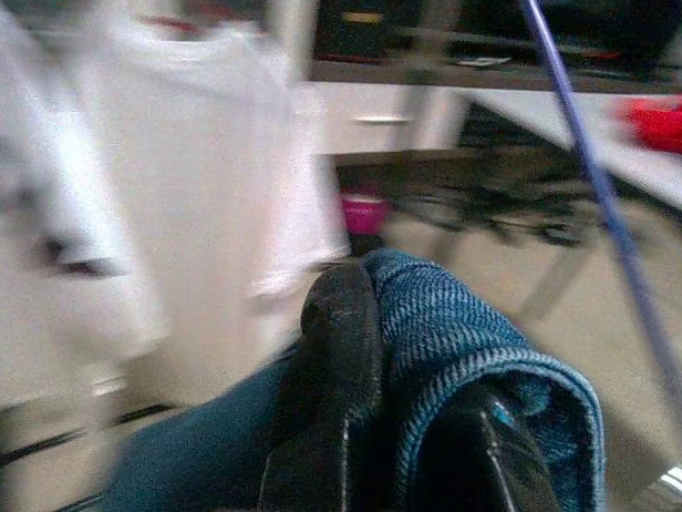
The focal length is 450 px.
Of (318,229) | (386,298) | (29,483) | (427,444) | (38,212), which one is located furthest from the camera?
(29,483)

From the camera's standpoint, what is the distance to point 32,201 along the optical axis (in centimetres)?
35.4

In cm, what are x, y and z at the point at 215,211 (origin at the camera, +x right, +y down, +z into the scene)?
(-14.6, -5.2, 52.4)

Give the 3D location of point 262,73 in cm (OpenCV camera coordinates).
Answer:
(-7.5, -17.4, 42.7)

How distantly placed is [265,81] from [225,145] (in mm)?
85

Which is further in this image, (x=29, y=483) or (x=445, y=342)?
(x=29, y=483)

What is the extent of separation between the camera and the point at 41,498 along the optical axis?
0.771m

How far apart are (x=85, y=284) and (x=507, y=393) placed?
0.436 meters

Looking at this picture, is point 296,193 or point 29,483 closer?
point 296,193

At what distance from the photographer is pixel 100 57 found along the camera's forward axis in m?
0.450

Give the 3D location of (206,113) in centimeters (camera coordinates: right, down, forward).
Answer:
(-13.9, -14.6, 46.1)

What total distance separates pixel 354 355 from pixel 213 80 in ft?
1.446

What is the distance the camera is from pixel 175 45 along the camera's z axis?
0.431 meters

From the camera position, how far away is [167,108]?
1.532 ft

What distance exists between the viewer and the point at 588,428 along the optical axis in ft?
0.221

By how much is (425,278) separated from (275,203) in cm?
42.9

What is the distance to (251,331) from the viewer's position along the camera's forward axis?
0.624 m

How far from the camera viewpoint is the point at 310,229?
1.715 ft

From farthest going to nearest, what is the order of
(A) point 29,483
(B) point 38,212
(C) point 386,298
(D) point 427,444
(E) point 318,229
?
(A) point 29,483 > (E) point 318,229 > (B) point 38,212 > (C) point 386,298 > (D) point 427,444

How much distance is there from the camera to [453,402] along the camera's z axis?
0.193 ft

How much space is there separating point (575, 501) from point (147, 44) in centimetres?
49.5

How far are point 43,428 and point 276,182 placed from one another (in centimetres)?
70.8

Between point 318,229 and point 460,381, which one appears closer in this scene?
point 460,381
